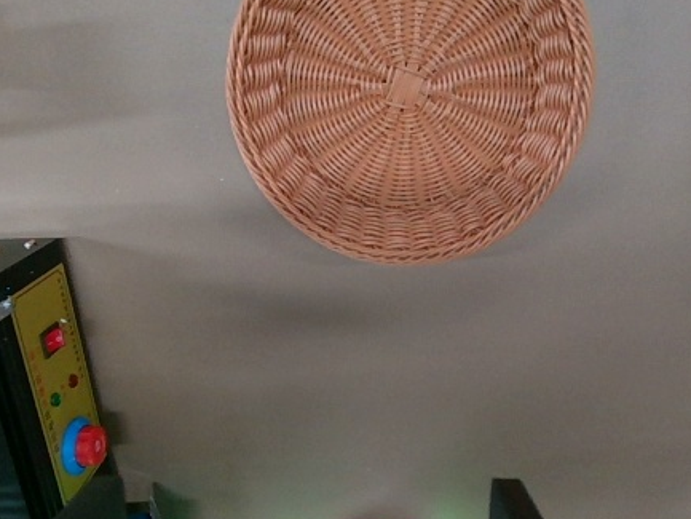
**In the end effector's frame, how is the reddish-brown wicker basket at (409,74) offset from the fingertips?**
5.8 centimetres to the right; 17.3 centimetres up; 40.4 centimetres forward

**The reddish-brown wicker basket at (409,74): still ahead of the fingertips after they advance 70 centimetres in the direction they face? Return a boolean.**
false

